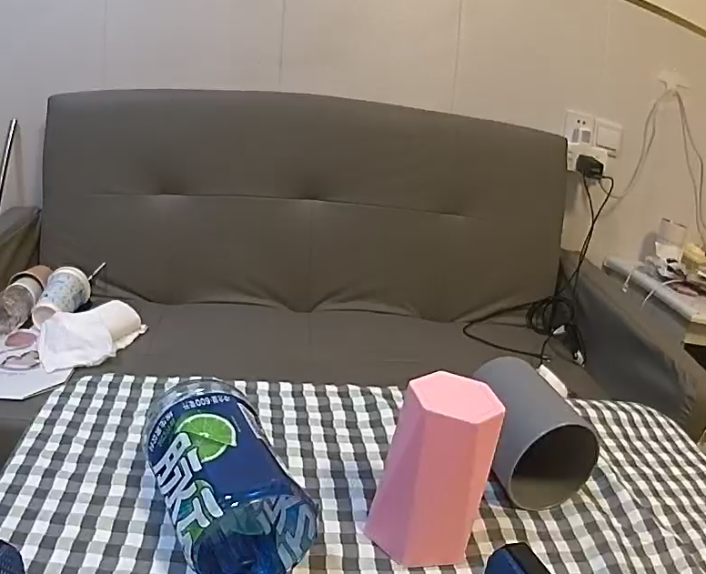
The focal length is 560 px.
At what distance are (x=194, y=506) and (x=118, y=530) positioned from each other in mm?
77

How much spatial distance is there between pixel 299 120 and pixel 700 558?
1044 mm

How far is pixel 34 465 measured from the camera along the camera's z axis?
31.0 cm

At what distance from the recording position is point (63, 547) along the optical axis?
251mm

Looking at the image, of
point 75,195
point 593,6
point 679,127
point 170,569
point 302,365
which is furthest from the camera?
point 679,127

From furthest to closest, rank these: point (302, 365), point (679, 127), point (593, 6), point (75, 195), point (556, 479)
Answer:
point (679, 127)
point (593, 6)
point (75, 195)
point (302, 365)
point (556, 479)

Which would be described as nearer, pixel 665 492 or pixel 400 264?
pixel 665 492

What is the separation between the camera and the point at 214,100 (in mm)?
1108

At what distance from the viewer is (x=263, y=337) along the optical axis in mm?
1028

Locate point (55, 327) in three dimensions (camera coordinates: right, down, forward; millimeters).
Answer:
(-509, 58, 868)

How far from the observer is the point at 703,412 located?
0.81m

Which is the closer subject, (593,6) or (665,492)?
(665,492)

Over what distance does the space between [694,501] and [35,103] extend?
1.40 metres

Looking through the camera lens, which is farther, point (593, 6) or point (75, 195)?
point (593, 6)

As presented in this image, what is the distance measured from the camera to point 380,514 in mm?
298

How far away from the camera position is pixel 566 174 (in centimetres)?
124.1

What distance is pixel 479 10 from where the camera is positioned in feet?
3.93

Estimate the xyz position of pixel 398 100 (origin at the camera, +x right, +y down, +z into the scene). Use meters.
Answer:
(0.116, -0.432, 1.247)

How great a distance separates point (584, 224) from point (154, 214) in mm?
1026

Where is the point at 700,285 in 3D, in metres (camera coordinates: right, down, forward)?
(0.904, -0.047, 1.254)

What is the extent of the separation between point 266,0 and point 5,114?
662 mm

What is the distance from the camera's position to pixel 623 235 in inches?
56.00

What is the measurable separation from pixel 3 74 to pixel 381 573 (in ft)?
4.40
